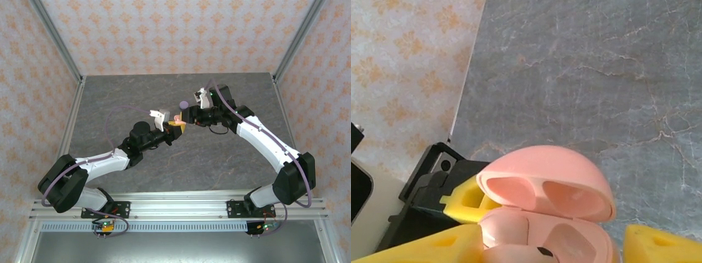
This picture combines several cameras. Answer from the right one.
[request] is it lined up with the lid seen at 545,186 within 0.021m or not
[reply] yes
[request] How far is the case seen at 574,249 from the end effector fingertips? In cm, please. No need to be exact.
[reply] 1cm, roughly.
